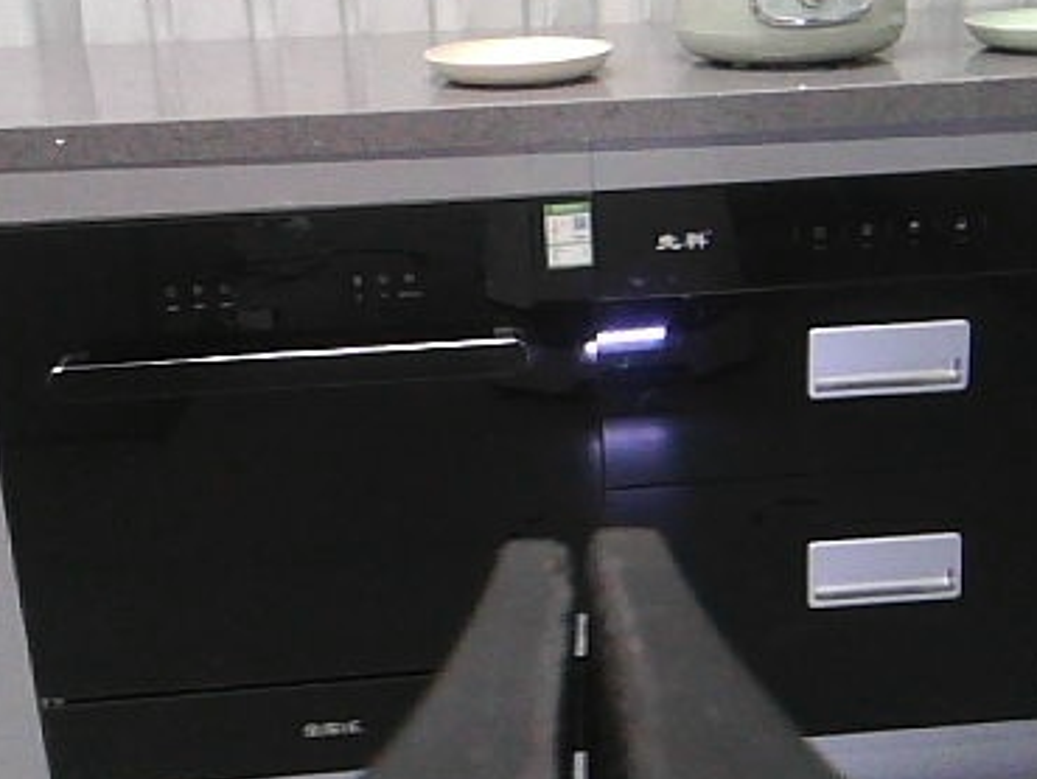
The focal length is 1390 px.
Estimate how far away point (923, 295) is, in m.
1.377
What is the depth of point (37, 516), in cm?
135.0
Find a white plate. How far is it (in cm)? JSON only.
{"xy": [553, 65], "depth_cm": 134.9}
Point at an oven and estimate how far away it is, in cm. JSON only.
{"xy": [881, 393], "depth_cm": 140.4}
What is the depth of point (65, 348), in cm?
131.0
